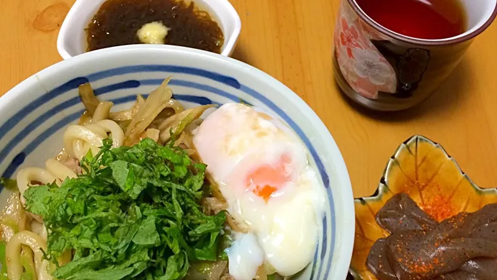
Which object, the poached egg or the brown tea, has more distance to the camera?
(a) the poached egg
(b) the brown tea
(b)
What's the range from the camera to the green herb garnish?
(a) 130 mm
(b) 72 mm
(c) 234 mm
(c)
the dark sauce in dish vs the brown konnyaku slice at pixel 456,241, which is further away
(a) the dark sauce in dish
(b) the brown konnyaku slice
(a)
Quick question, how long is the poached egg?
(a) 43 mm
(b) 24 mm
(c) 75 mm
(c)
